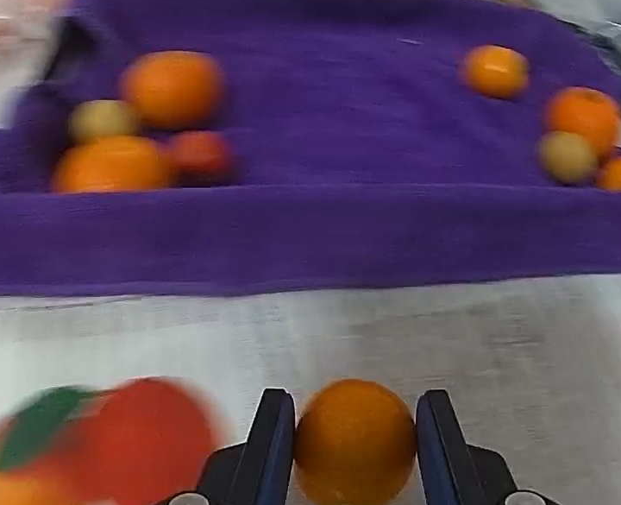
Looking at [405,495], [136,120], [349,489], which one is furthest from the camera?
[136,120]

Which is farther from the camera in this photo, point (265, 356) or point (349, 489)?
point (265, 356)

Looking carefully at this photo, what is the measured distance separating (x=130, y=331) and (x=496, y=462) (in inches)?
4.82

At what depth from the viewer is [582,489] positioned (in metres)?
0.14

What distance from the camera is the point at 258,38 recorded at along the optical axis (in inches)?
11.89

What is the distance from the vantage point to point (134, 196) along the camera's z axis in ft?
0.51

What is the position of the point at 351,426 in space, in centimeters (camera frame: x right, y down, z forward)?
(0.9, 3.8, 11.2)

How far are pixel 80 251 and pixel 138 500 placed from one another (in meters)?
0.08

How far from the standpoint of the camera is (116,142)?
176 millimetres

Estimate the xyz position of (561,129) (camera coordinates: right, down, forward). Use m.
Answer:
(0.130, -0.065, 0.249)

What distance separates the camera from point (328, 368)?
0.17 meters

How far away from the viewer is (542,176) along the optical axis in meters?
0.24

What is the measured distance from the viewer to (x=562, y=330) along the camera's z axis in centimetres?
18.7

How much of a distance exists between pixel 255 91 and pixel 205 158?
0.08 metres

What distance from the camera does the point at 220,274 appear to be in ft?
0.57

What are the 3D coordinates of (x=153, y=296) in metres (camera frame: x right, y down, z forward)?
(-0.054, 0.015, 0.176)

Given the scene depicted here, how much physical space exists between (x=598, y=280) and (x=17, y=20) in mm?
333

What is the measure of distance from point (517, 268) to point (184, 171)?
5.26 inches

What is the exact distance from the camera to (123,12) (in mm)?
279

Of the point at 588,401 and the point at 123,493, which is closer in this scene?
the point at 123,493

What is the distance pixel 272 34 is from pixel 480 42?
141 mm

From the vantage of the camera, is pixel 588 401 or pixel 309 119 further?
pixel 309 119

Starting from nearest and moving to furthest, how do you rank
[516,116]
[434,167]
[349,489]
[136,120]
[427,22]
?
[349,489]
[136,120]
[434,167]
[516,116]
[427,22]
